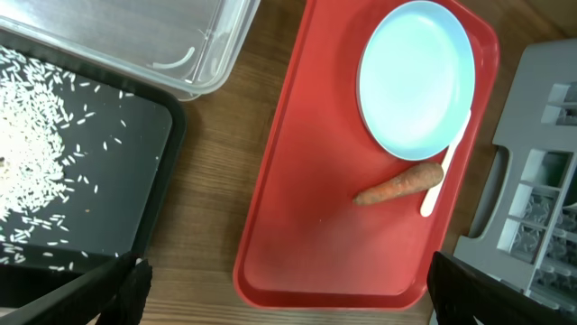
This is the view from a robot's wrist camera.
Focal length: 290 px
Would turning the camera to the right make the orange carrot drift toward the edge of the frame? -> no
Where would you grab the orange carrot, its left or right side, to pull it in toward the middle of the image? -> left
